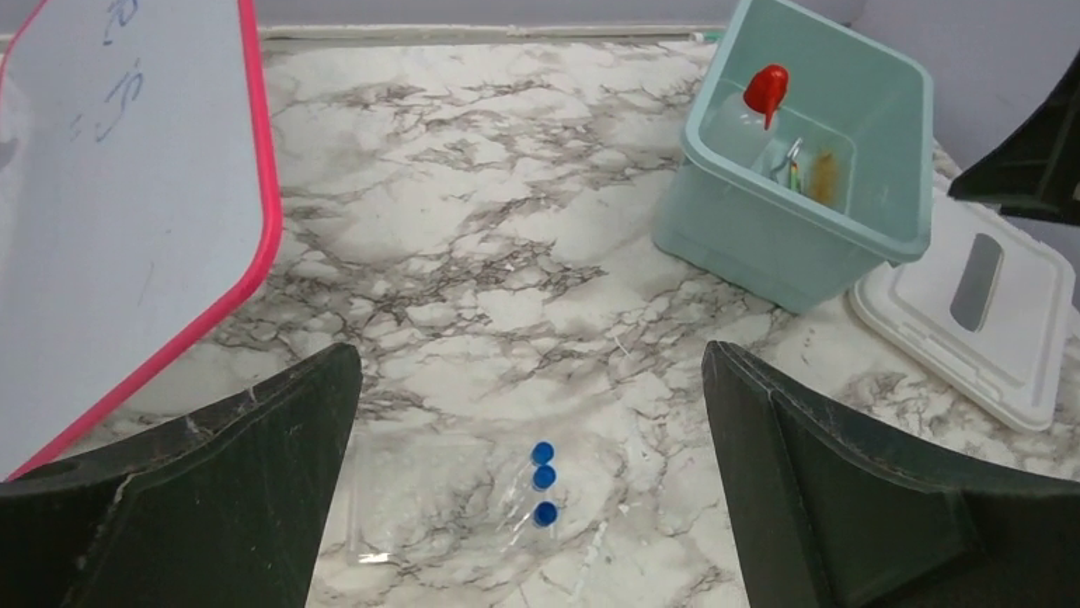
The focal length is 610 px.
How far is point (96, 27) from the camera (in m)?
0.406
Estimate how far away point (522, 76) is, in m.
0.687
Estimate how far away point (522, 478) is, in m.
0.446
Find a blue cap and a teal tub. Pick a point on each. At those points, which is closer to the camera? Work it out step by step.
Blue cap: at (547, 510), depth ≈ 35.4 cm
Teal tub: at (787, 246), depth ≈ 51.2 cm
Compare the depths: 35.4 < 51.2
Closer to the camera: blue cap
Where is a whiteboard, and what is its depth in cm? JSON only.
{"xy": [126, 228], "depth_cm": 29.3}
